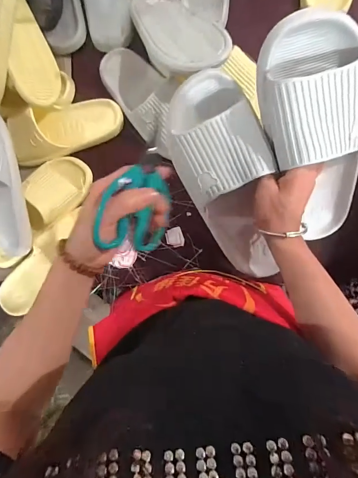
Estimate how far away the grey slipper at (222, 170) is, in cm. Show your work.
Opposite edges: (183, 83), (277, 272)
Actual size across the line of sight: about 26.9 cm
Size in pixels = sqrt((277 - 183)^2 + (272 - 83)^2) = 211 px
Focal length: about 310 px
Distance = focal length * actual size / size in pixels = 310 * 26.9 / 211 = 39.5 cm
